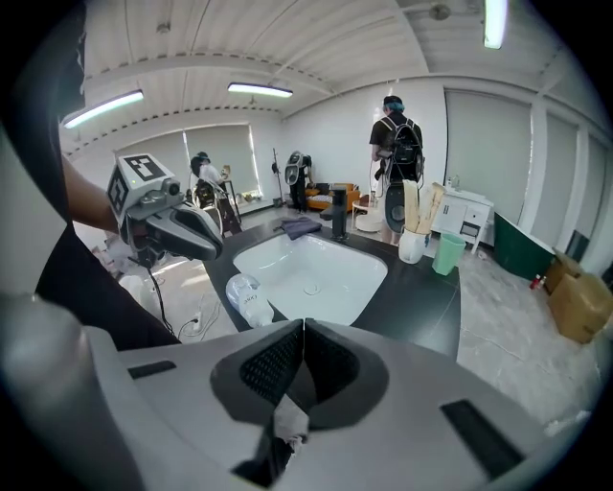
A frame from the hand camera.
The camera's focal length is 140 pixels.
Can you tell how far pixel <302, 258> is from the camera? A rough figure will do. Pixel <302, 258> lies at roughly 0.58 m from the camera.
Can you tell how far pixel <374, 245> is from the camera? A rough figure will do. Pixel <374, 245> lies at roughly 0.46 m from the camera.
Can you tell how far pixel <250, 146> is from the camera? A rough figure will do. Pixel <250, 146> lies at roughly 3.21 m from the camera.
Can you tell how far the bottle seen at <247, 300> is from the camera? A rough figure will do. The bottle seen at <247, 300> lies at roughly 0.23 m from the camera.
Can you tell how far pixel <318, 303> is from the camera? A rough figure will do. Pixel <318, 303> lies at roughly 0.43 m from the camera.
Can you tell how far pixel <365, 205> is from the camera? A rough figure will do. Pixel <365, 205> lies at roughly 2.26 m from the camera.
